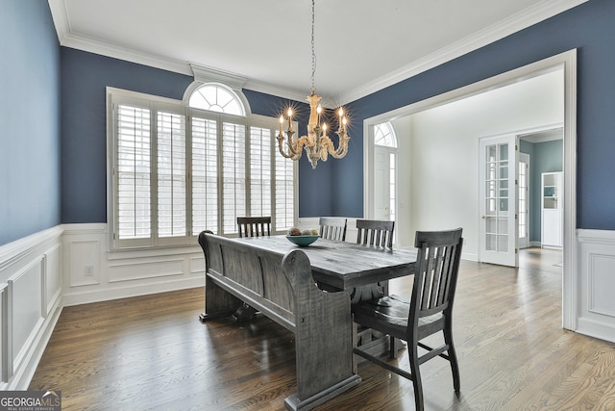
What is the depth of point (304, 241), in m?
2.795
